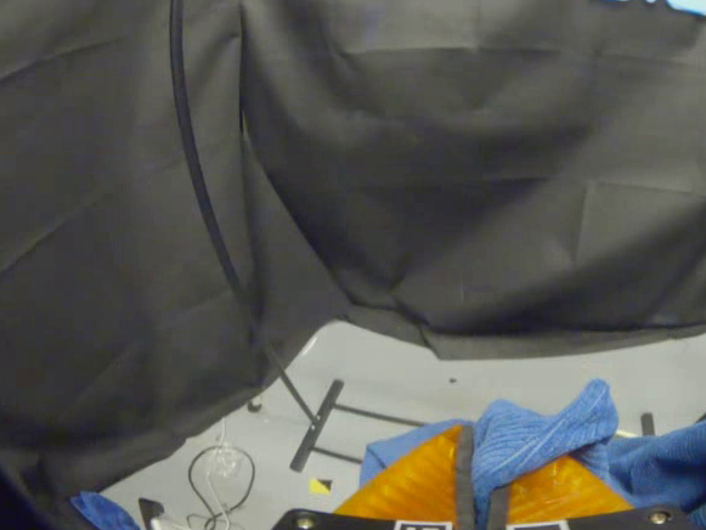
Q: camera distance: the spot at pixel <417, 33> less than the spot at pixel <570, 317>?
A: No
B: Yes
A: B: Yes
Q: Find the distance between the spot at pixel <570, 317> and the spot at pixel <201, 117>.
A: 117cm
B: 66cm
A: A: 117cm
Q: Distance of the spot at pixel <587, 97> from the lens?
A: 68cm
B: 110cm
A: A: 68cm
Q: Which has the larger distance to the camera, the spot at pixel <361, 248> or the spot at pixel <201, 117>?
A: the spot at pixel <361, 248>
B: the spot at pixel <201, 117>
A: A: the spot at pixel <361, 248>
